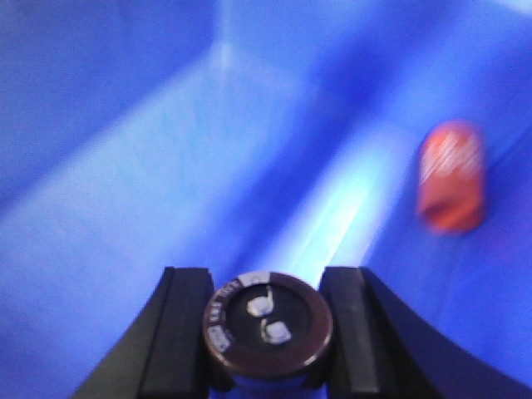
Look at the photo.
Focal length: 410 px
(1) With the gripper opened to 3cm, will the orange cap fit between the fingers? Reply YES or NO.
Solution: NO.
(2) How distant is the orange cap seen at x=451, y=168 from the cylindrical capacitor seen at x=268, y=322?
Solution: 28.6cm.
(3) How long is the orange cap please?
Solution: 9.0cm.
(4) Give me the depth of the cylindrical capacitor seen at x=268, y=322.
Solution: 8.8cm.
